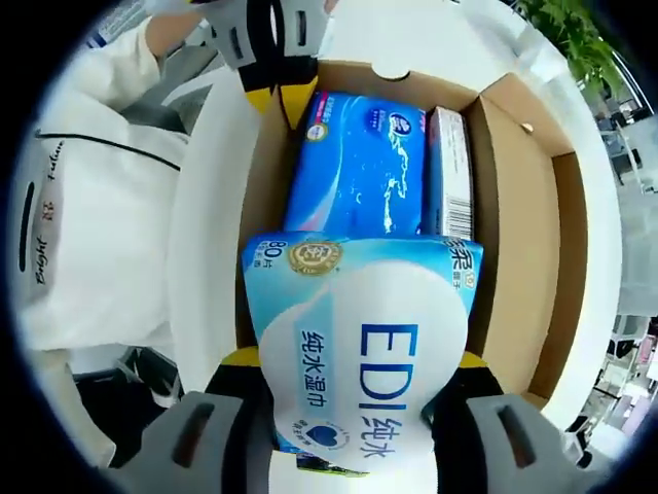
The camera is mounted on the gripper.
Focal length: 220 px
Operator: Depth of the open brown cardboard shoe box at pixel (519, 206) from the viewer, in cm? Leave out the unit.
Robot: 12.4
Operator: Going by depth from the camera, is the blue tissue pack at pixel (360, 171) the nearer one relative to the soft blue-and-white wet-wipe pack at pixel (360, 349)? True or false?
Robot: false
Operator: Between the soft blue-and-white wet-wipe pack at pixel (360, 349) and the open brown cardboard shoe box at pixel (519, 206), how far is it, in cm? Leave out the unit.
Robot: 15.5
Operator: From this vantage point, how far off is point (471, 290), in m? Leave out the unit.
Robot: 0.070
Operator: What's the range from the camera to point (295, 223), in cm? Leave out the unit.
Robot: 13.9
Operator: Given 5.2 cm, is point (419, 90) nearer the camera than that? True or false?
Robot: false
